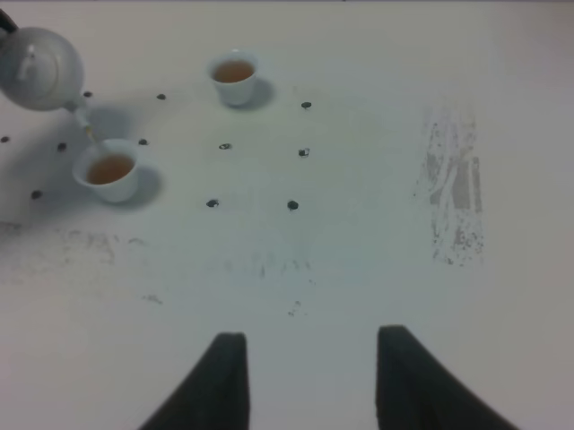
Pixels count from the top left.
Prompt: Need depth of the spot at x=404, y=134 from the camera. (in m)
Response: 0.517 m.

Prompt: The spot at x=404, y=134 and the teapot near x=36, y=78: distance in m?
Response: 0.325 m.

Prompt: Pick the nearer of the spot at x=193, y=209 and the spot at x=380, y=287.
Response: The spot at x=380, y=287.

